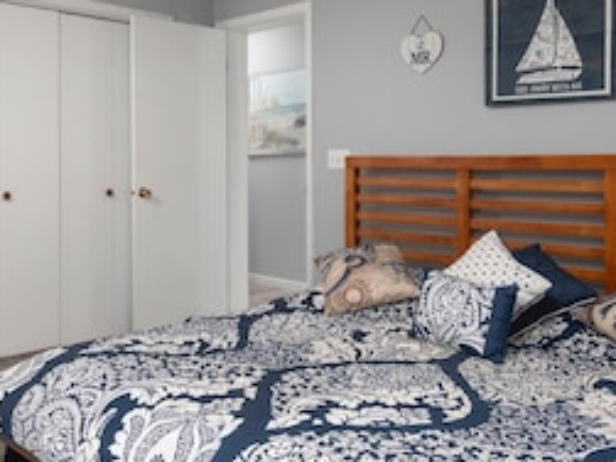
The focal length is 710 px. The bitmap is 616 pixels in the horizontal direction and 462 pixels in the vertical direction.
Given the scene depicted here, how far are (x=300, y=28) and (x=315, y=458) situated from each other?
4974 millimetres

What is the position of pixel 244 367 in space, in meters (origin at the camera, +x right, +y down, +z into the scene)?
(-0.21, 0.42, 2.25)

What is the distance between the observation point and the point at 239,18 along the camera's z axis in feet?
15.7

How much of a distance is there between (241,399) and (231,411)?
92 millimetres

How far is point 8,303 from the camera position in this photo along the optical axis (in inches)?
157

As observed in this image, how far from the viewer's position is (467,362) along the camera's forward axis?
2510mm

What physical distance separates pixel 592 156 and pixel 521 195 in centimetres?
38

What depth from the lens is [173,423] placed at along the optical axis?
1.84 m

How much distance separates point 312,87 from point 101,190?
1496 mm

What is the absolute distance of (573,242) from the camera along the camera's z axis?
3.42 meters

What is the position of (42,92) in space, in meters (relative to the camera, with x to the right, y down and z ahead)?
(-1.60, -0.84, 4.03)

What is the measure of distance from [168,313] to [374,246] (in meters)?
1.80

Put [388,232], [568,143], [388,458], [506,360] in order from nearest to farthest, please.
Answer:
1. [388,458]
2. [506,360]
3. [568,143]
4. [388,232]

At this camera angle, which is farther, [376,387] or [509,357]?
[509,357]

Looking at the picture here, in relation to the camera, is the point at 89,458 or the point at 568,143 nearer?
the point at 89,458

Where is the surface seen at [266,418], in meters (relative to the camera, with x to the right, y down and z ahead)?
(-0.12, 0.46, 1.83)

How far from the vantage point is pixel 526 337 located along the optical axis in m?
2.78

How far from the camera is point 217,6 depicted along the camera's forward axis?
4935 millimetres

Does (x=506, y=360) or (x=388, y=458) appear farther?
(x=506, y=360)

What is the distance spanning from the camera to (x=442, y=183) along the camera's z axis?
379 centimetres

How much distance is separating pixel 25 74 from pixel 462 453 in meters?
3.32

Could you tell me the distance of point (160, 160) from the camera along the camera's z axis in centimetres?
451

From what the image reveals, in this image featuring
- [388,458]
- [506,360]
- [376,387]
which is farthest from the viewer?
[506,360]
